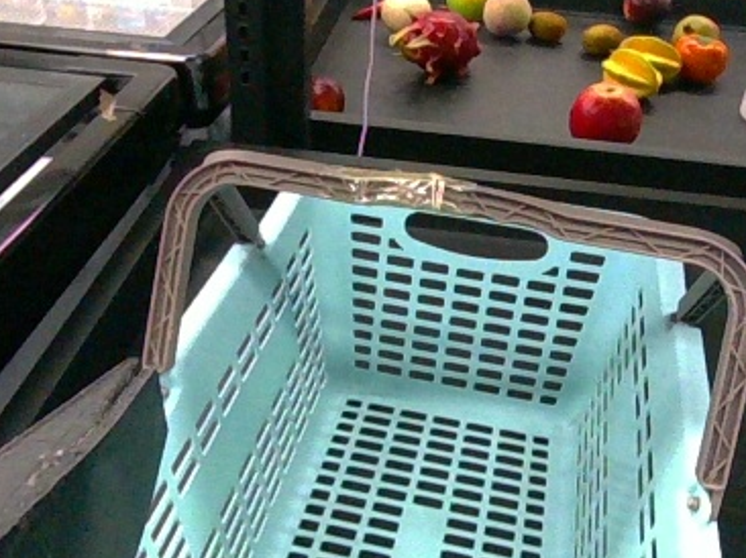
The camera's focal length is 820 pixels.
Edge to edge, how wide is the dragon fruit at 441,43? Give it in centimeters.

10.5 cm

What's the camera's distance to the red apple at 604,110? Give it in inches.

43.6 in

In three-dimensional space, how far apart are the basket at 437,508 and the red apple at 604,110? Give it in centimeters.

66.7 cm

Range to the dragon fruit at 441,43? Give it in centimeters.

125.2 cm

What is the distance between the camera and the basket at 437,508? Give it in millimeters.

616 mm

